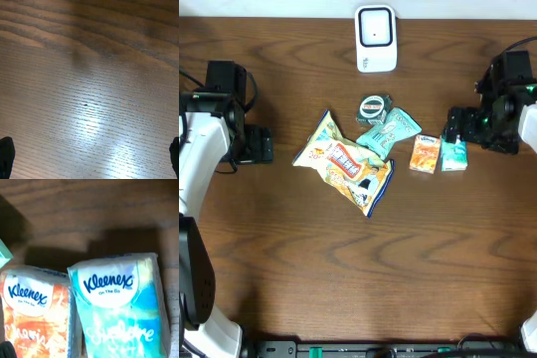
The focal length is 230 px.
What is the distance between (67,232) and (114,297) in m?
0.062

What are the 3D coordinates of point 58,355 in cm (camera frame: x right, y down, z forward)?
(-2.0, 5.8, 15.3)

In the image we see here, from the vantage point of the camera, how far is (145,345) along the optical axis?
12.6cm

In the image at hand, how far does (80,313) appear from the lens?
0.455 feet

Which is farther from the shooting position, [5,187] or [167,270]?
[5,187]

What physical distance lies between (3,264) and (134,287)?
94 mm

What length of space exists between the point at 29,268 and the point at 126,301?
2.92 inches

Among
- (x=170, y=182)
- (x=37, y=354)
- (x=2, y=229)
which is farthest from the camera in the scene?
(x=2, y=229)

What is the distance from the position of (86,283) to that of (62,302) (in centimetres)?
2.1

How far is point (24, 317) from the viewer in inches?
6.08

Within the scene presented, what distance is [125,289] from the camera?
12.3 cm

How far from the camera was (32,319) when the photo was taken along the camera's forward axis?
0.152 metres

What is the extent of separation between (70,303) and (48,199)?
7.3 centimetres

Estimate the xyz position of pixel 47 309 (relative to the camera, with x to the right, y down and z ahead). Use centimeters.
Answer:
(-2.5, 2.6, 14.4)

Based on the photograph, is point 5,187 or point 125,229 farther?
point 5,187

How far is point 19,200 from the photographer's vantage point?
0.556 feet

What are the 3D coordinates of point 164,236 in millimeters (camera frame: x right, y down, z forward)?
(48, -20, 137)

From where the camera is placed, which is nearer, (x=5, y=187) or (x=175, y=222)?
(x=175, y=222)

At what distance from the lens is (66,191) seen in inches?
6.09

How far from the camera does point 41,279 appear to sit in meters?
0.149

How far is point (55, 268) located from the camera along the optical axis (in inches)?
6.78

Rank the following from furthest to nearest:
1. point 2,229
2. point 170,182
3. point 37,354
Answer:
point 2,229 > point 37,354 > point 170,182

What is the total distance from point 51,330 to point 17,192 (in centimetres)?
9.9
